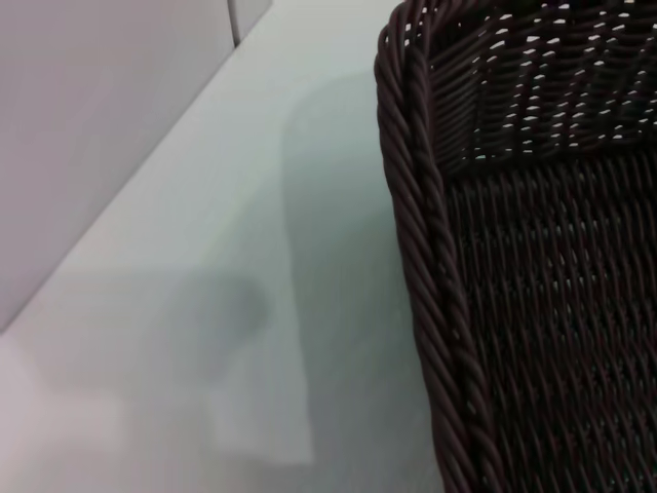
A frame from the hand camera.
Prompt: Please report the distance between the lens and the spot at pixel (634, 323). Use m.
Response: That's 0.278 m.

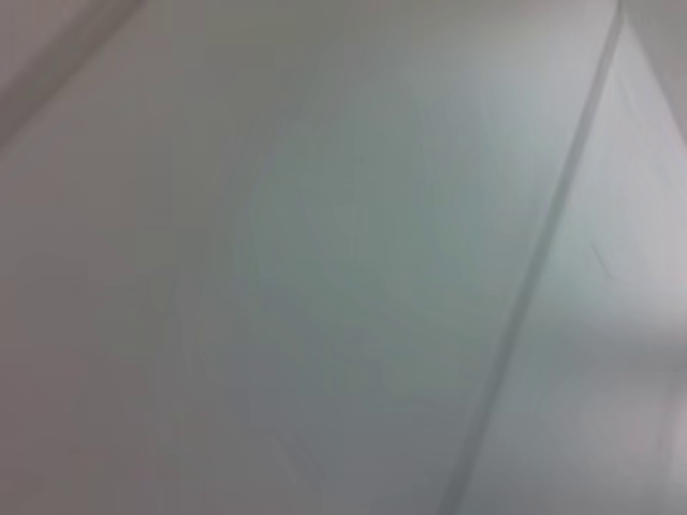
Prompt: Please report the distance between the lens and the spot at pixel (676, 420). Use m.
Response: That's 0.836 m.

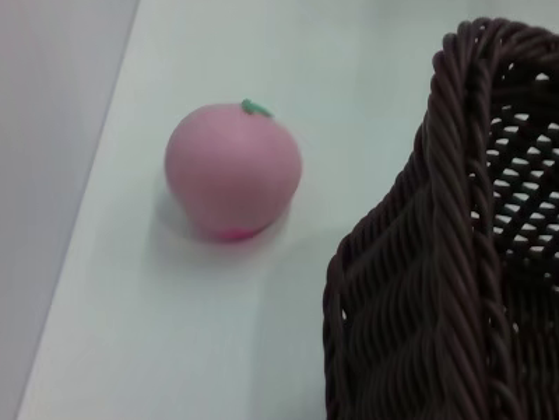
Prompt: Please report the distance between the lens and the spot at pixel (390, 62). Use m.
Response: That's 0.469 m.

